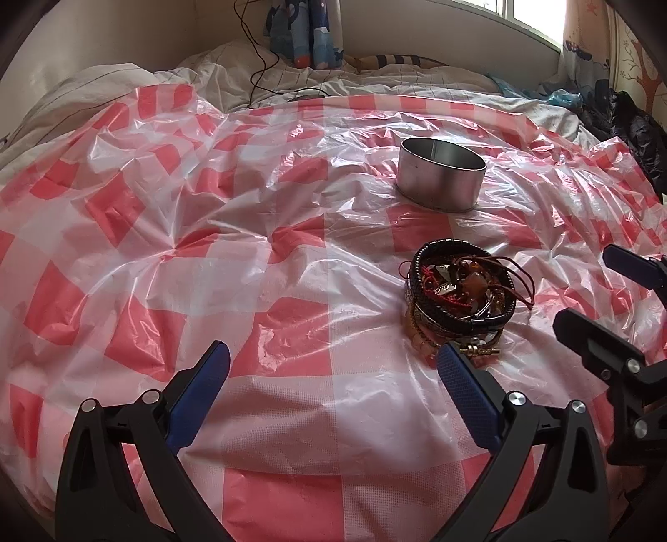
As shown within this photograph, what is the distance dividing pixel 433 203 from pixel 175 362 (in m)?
0.265

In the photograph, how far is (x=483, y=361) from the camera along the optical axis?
0.136 meters

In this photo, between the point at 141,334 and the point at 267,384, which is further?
the point at 141,334

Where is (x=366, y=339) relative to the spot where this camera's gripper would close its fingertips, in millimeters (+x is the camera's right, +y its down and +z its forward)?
(21, 6, 19)

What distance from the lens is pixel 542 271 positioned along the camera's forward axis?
182 millimetres

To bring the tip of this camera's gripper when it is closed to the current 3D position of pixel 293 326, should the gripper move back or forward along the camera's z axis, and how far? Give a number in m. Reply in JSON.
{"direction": "forward", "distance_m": 0.019}

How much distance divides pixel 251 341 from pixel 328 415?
0.062 m

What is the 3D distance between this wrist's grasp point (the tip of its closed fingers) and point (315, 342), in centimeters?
1.6

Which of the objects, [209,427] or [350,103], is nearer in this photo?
[209,427]

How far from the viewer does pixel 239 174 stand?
277mm

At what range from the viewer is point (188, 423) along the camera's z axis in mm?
66

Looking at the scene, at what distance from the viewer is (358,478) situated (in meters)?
0.087

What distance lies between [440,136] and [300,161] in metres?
0.276

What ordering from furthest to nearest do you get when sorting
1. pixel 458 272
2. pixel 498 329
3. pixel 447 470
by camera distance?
pixel 458 272
pixel 498 329
pixel 447 470

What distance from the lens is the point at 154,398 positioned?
6.1 cm

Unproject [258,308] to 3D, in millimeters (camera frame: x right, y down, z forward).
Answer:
(-48, 24, 163)

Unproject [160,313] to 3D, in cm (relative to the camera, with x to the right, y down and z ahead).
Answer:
(-13.0, 3.2, 16.3)

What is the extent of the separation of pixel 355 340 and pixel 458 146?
0.268 m

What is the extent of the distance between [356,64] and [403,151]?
81.0 centimetres

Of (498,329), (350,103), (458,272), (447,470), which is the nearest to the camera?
(447,470)

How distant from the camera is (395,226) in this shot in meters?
0.217

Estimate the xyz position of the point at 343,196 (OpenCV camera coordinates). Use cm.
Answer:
(1.2, -7.6, 25.4)

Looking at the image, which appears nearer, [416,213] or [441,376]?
[441,376]

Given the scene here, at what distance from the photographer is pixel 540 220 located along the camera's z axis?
0.732ft

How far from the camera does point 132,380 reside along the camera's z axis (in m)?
0.122

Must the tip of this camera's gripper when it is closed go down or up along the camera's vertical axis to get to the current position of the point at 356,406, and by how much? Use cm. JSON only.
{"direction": "down", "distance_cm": 2.9}

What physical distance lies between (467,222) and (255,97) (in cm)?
70.2
